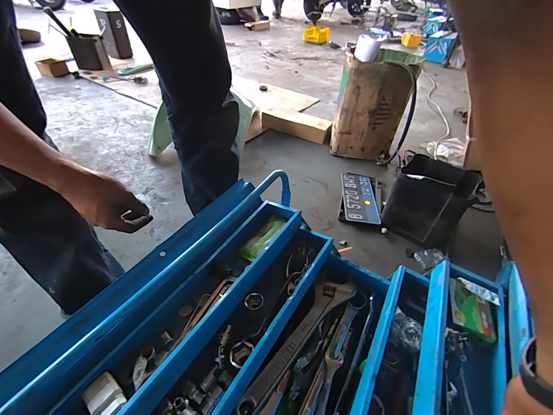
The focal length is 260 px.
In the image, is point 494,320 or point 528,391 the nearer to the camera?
point 528,391

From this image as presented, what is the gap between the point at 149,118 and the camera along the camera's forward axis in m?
1.413

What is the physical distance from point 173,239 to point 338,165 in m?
0.813

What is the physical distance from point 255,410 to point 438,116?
177.3 centimetres

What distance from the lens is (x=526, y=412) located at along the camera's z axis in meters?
0.220

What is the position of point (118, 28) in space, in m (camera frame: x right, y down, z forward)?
(-1.265, -1.427, 2.102)

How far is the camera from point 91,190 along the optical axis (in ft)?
1.200

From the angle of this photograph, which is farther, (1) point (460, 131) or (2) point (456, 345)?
(1) point (460, 131)

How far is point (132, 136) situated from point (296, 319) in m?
1.159

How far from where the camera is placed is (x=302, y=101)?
64.54 inches

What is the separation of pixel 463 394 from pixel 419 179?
49.0 cm

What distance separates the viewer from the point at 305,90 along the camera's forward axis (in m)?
1.853

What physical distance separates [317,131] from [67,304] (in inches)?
43.30

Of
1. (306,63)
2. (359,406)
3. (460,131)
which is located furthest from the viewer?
(306,63)

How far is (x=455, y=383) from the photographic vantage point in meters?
0.380

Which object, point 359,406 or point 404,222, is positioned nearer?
point 359,406

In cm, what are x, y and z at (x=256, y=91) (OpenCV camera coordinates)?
(-13.6, -79.6, 181.3)

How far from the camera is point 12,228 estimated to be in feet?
1.245

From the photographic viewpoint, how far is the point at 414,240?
2.617ft

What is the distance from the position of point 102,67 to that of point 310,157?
181.1 centimetres

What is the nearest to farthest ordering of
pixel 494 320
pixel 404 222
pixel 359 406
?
pixel 359 406
pixel 494 320
pixel 404 222

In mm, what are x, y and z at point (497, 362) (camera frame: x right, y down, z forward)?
(320, 225, 381)

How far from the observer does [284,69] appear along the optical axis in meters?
2.245
